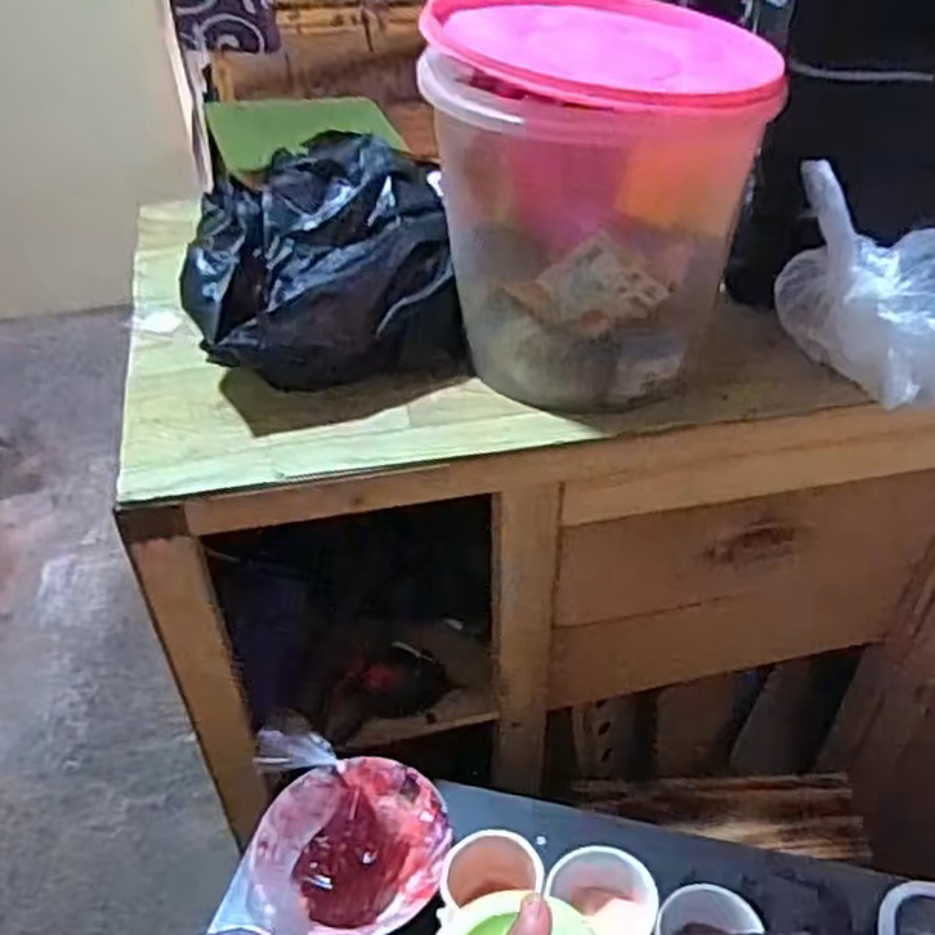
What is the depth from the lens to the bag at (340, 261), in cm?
74.7
